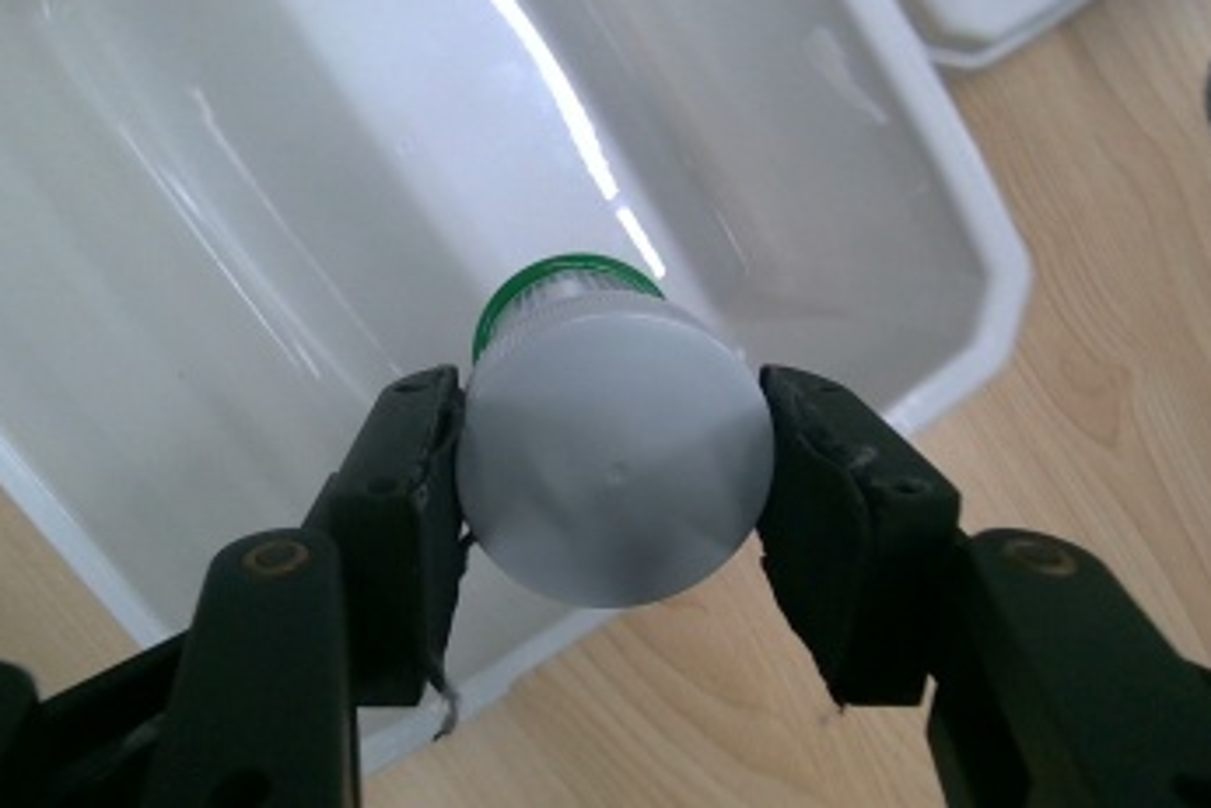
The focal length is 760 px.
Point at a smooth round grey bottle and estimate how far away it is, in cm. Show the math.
Pixel: (614, 477)
Opposite edges: (465, 416), (771, 457)
Apparent size = sqrt((771 - 465)^2 + (457 - 416)^2) = 309 px
True size: about 3.6 cm
Distance = focal length * true size / apparent size = 760 * 3.6 / 309 = 8.9 cm
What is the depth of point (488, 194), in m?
0.255
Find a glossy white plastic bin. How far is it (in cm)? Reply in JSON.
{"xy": [159, 232], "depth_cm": 25.4}
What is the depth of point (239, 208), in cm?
25.5
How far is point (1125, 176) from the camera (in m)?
0.256
